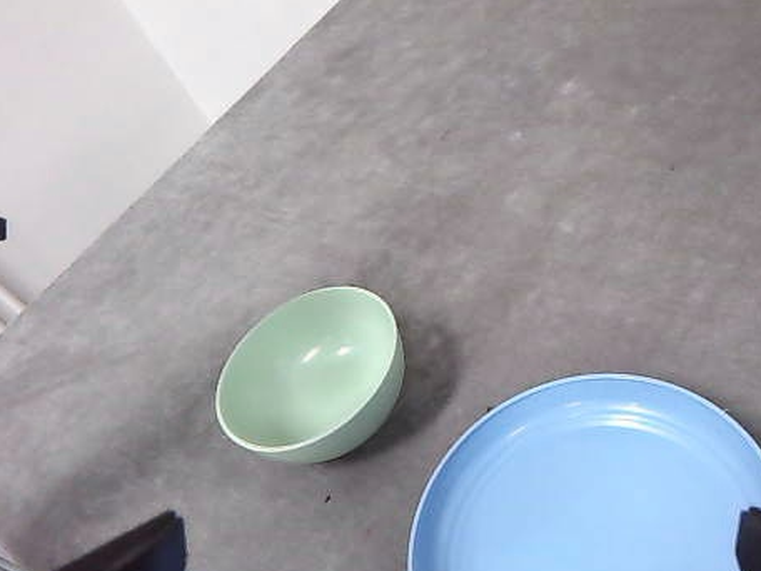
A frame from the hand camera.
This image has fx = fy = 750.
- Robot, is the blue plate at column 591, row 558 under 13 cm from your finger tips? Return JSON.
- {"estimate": false}
